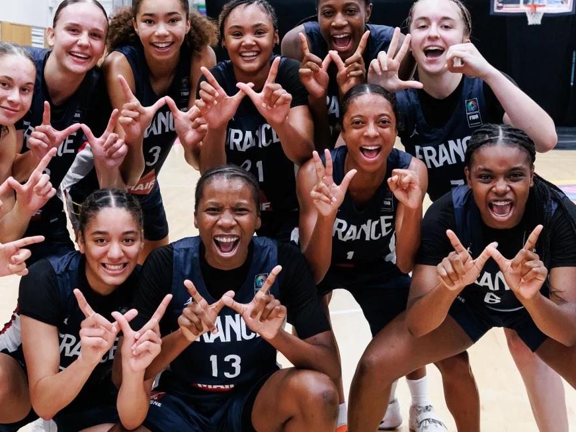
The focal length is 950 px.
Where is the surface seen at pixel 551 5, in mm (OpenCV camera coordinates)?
(5310, -4232, 19641)

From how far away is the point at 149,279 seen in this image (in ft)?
9.50

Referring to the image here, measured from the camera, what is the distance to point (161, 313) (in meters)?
2.67

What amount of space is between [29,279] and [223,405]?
0.72 meters

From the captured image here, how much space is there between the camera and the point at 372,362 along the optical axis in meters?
3.03

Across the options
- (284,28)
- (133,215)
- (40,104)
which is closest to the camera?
(133,215)

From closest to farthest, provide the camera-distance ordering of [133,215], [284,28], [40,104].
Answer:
1. [133,215]
2. [40,104]
3. [284,28]

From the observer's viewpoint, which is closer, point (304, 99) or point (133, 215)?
point (133, 215)

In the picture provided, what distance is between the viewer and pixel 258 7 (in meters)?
3.37

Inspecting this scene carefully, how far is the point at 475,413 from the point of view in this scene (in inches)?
128

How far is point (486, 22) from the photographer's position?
76.3 ft

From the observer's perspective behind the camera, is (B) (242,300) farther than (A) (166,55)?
No

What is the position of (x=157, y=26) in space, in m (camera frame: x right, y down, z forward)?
(-0.47, -0.67, 3.42)

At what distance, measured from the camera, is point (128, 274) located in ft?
9.71

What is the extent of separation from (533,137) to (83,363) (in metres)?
1.60

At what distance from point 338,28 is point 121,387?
1.52m

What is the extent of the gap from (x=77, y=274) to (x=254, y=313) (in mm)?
607

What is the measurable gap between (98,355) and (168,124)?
1338 mm

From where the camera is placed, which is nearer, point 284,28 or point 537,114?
point 537,114

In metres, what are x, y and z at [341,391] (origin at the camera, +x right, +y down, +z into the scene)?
(0.17, 0.55, 2.95)

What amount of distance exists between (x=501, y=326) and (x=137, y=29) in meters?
1.67

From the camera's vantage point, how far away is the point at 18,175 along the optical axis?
11.1 ft

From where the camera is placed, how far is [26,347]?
9.34 ft
